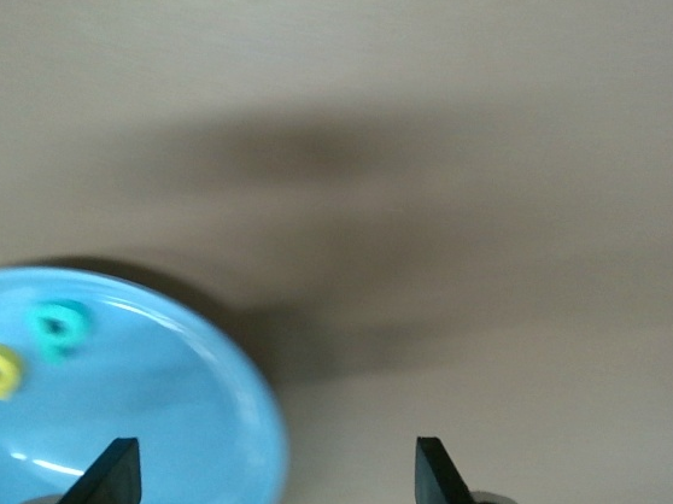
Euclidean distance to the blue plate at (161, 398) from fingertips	10 centimetres
